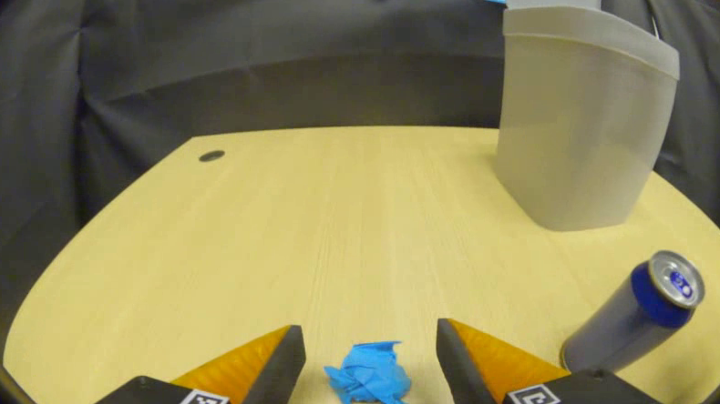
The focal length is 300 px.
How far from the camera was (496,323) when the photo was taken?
202 mm

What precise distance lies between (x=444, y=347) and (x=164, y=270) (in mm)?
293

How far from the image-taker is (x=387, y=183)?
0.416 meters

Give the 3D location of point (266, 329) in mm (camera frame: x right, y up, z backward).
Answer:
(-76, -118, -208)

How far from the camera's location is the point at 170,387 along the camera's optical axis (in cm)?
6.1

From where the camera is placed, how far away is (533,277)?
9.51 inches

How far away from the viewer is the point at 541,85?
0.267 metres

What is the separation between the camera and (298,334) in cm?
13.2

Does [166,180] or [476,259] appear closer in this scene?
[476,259]

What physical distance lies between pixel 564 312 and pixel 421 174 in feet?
1.000

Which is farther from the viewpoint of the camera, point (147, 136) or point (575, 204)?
point (147, 136)

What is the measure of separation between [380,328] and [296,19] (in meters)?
0.662

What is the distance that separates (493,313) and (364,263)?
0.133 m

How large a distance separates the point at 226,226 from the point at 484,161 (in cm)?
43.0

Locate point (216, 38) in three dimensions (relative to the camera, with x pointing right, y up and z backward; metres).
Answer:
(-0.336, 0.433, -0.519)

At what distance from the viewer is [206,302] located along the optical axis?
0.229m

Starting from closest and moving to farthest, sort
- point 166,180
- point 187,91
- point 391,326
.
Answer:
1. point 391,326
2. point 166,180
3. point 187,91

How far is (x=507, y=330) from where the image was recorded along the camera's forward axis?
19.4 centimetres

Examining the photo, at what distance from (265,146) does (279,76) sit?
7.69 inches

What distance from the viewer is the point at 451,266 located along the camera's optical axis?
0.874ft

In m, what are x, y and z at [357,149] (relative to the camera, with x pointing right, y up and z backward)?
(-0.004, 0.111, -0.536)

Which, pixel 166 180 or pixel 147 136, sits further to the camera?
pixel 147 136

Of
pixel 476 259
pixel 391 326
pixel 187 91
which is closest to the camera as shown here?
pixel 391 326
